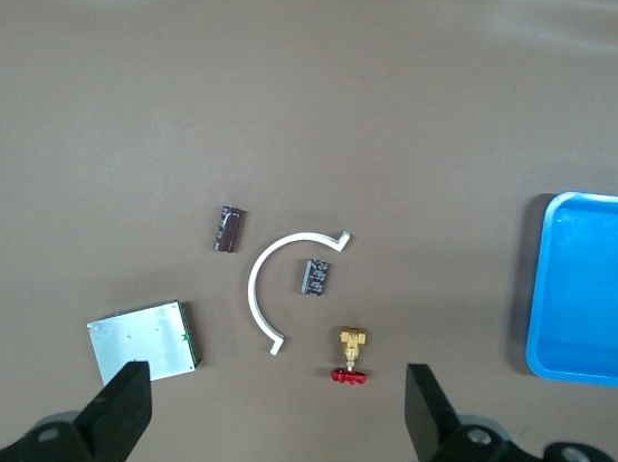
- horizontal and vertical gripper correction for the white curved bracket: Right by 0.5 in / up by 0.3 in.
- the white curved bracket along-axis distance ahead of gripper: 17.1 in.
